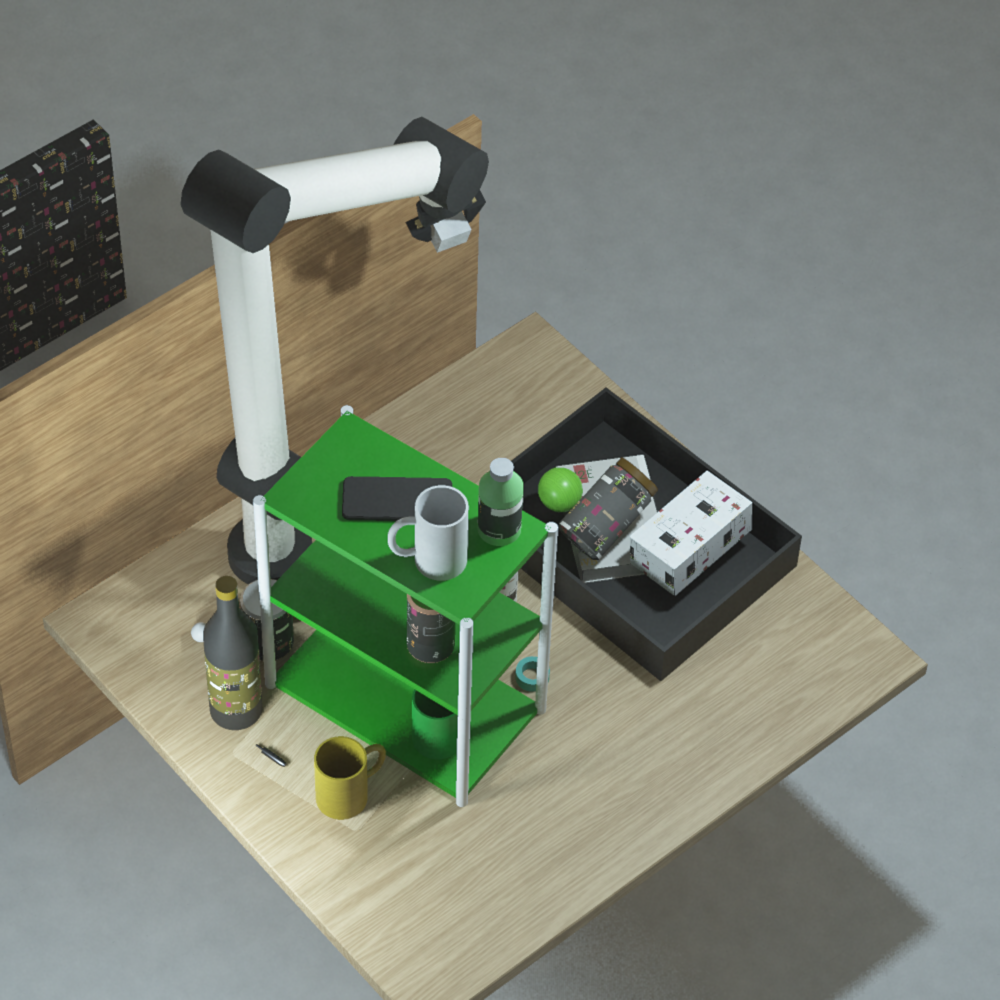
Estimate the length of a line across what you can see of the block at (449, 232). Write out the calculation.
Physical size ≈ 6.0 cm
Endpoints: (431, 241), (468, 224)
Size in pixels = √((468 - 431)² + (241 - 224)²) = 41 px
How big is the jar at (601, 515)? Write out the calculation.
Physical size ≈ 14.5 cm
Endpoints: (575, 545), (641, 472)
Size in pixels = √((641 - 575)² + (545 - 472)²) = 98 px
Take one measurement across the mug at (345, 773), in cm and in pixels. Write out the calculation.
Physical size ≈ 11.5 cm
Endpoints: (335, 818), (353, 739)
Size in pixels = √((353 - 335)² + (818 - 739)²) = 81 px
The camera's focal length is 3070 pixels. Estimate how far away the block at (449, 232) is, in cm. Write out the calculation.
Depth = focal length · physical size / size in pixels = 3070 · 6.0 / 41 = 449.3 cm
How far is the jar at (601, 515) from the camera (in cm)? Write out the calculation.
Depth = focal length · physical size / size in pixels = 3070 · 14.5 / 98 = 454.2 cm
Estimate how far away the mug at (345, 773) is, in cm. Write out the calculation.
Depth = focal length · physical size / size in pixels = 3070 · 11.5 / 81 = 435.9 cm
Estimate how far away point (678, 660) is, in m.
4.469
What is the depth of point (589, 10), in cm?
624.8
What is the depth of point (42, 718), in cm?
499.4
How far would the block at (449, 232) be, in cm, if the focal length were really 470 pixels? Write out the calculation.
Depth = focal length · physical size / size in pixels = 470 · 6.0 / 41 = 68.8 cm
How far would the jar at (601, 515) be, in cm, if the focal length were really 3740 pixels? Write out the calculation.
Depth = focal length · physical size / size in pixels = 3740 · 14.5 / 98 = 553.4 cm
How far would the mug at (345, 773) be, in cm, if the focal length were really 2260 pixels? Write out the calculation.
Depth = focal length · physical size / size in pixels = 2260 · 11.5 / 81 = 320.9 cm
